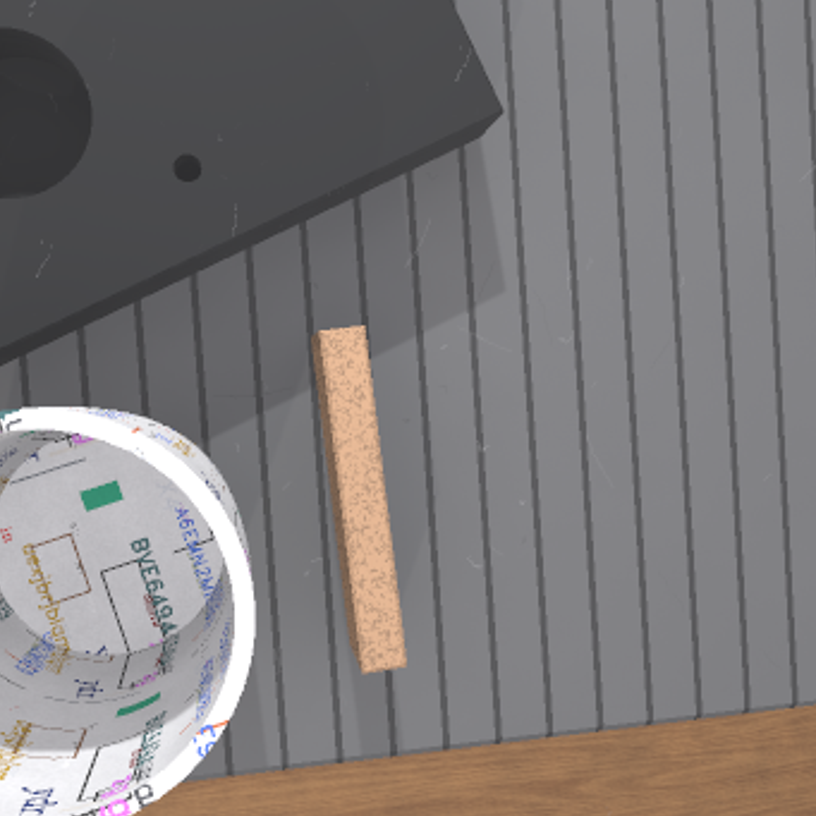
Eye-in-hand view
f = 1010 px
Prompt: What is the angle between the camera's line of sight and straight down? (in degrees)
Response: 9

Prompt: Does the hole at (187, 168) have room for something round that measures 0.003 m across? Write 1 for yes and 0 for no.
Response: 1

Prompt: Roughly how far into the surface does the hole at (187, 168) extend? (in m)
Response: 0.007

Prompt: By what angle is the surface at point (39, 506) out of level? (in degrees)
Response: 0

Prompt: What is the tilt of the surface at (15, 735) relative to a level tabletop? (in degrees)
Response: 89

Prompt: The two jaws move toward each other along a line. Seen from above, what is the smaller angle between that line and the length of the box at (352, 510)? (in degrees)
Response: 84

